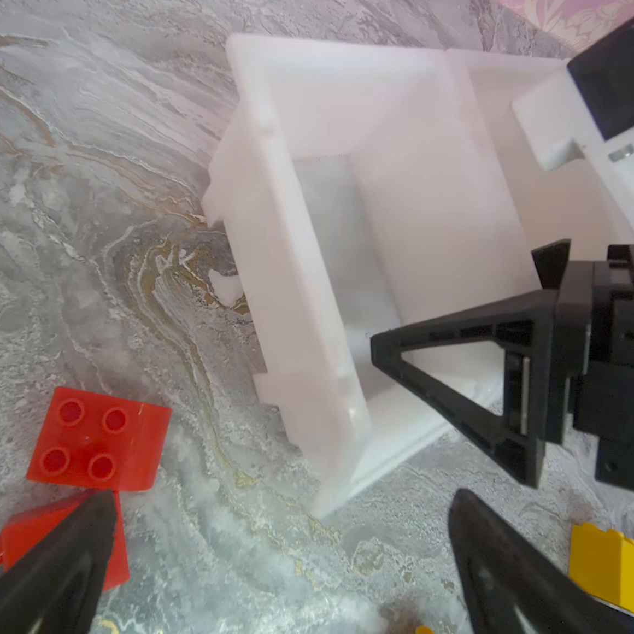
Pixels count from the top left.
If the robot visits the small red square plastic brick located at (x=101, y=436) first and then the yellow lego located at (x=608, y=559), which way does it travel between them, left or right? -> right
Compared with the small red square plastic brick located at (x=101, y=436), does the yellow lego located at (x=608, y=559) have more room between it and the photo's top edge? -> yes
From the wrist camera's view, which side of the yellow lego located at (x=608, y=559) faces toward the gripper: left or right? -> left
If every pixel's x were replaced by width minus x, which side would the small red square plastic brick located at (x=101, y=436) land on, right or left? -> right
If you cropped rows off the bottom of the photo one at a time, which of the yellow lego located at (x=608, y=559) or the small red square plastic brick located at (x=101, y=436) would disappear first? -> the yellow lego
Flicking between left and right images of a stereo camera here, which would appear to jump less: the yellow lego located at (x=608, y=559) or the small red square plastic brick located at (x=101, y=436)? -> the yellow lego
